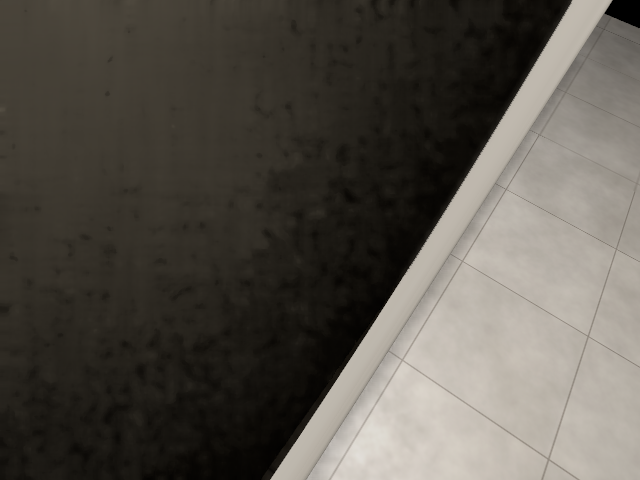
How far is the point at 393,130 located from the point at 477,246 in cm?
122.2

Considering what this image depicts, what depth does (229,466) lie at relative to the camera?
54.4 cm

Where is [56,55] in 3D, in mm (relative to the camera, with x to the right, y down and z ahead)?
(-50, -35, 90)

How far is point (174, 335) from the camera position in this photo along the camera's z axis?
208 millimetres

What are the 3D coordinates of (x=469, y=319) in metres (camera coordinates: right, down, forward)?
(0.416, 0.221, 1.311)

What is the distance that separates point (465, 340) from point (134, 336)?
3.963ft

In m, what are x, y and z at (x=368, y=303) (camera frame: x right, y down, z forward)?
(0.094, 0.124, 0.918)

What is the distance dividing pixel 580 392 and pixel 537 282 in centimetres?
33.5

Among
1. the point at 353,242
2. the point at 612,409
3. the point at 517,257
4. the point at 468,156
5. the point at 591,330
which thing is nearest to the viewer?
the point at 353,242

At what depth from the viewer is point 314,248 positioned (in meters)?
0.33

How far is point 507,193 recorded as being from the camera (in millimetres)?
1648

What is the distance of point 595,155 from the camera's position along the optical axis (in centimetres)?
186.0

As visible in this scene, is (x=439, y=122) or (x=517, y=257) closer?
(x=439, y=122)

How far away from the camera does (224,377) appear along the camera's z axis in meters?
0.32

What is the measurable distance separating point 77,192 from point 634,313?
1.66 m

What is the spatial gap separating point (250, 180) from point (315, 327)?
0.36m

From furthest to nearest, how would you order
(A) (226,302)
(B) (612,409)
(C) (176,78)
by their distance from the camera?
(B) (612,409)
(A) (226,302)
(C) (176,78)

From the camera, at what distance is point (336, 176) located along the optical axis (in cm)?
28.5

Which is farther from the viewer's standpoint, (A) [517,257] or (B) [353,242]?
(A) [517,257]

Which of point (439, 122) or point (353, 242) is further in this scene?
point (439, 122)

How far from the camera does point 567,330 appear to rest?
1.34 metres

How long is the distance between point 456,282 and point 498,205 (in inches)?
15.34

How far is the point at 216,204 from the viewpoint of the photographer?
176 mm
